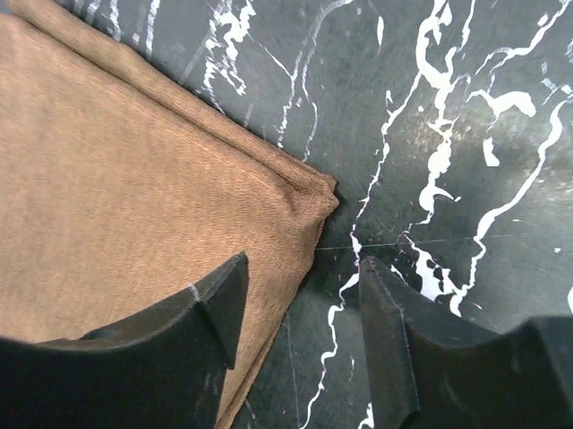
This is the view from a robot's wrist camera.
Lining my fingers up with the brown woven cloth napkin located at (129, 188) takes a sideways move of 0.096 m left.
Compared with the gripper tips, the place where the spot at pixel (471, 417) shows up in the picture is lower.
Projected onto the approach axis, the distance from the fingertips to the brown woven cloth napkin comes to 0.067 m.
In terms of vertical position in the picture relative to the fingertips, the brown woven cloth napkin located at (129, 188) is further up.
